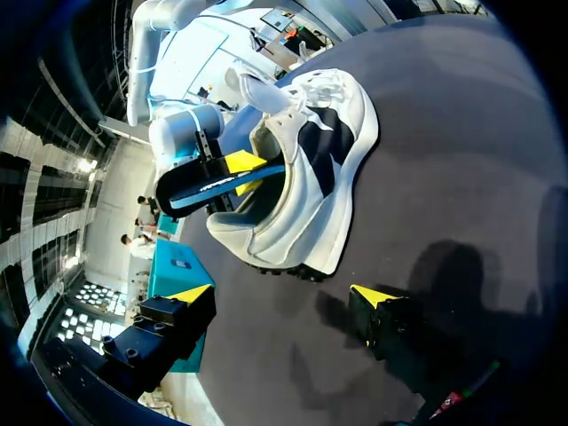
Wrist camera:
point (295, 240) z-depth - 15.2 cm
distance from camera to point (428, 198) - 12.6 cm
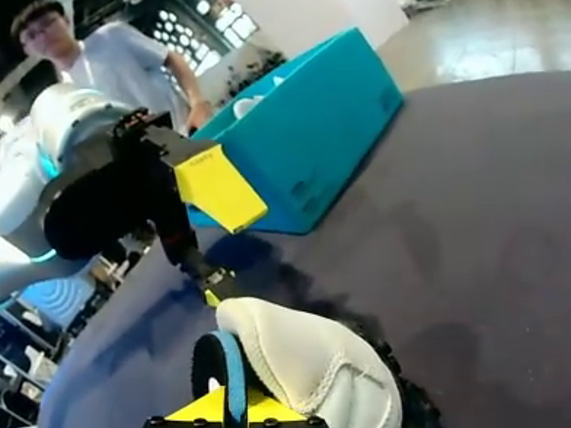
point (5, 342) z-depth - 244.0 cm
distance from camera to point (54, 342) - 315.0 cm
